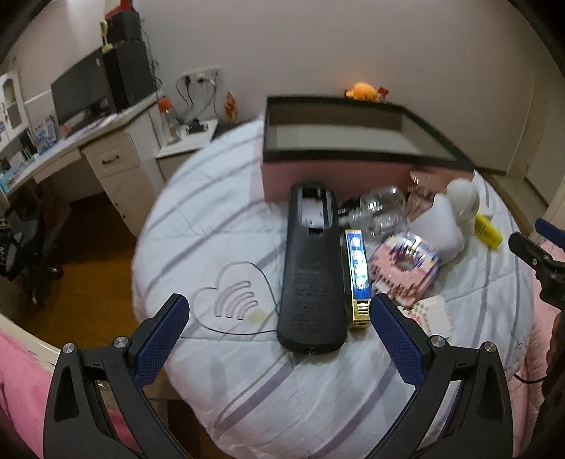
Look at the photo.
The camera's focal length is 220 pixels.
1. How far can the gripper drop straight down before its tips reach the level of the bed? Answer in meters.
0.025
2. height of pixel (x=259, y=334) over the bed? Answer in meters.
0.000
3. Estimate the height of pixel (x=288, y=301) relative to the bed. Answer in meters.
0.017
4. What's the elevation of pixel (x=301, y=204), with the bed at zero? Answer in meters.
0.026
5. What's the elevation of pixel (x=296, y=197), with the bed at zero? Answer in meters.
0.027
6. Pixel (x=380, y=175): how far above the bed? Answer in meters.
0.028
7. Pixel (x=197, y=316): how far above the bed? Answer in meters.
0.000
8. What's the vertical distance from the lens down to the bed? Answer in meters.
0.146
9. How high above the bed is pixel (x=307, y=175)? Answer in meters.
0.027
